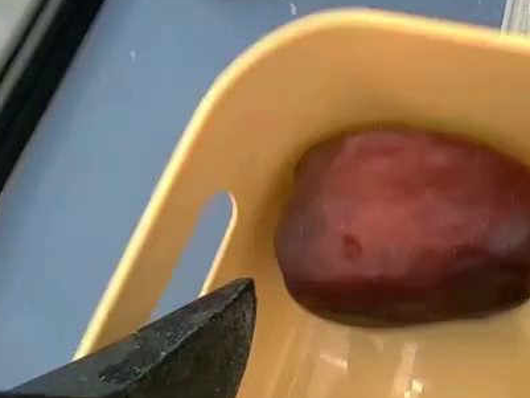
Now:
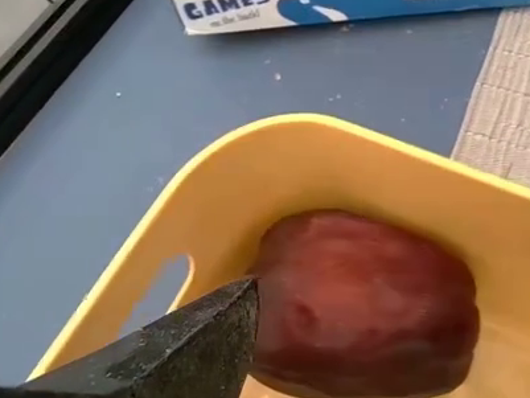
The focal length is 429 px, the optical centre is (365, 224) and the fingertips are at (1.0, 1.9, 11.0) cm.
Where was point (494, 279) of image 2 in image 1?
out of view
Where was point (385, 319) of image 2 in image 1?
[441, 238]
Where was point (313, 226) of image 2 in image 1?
[351, 149]
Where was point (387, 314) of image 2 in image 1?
[443, 233]
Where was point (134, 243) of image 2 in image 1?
[165, 192]
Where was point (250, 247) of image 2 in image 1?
[287, 179]
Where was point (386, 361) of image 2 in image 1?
[447, 282]
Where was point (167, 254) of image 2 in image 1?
[204, 195]
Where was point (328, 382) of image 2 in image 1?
[384, 310]
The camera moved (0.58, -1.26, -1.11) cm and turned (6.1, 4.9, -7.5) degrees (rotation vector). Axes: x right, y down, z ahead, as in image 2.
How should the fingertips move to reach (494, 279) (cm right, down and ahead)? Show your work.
Match in image 1: out of view, so can't triangulate
Depth: about 13.8 cm
Right of the camera = (x - centre x) * depth / focal length = (494 - 365) * 13.8 / 429 = 4.1 cm
Down from the camera = (y - centre y) * depth / focal length = (279 - 224) * 13.8 / 429 = 1.8 cm
Offset = (right, down, depth) - fingertips = (4.1, 1.8, 13.8) - (1.0, 1.9, 11.0) = (3.1, -0.1, 2.8) cm
Between the fingers? no
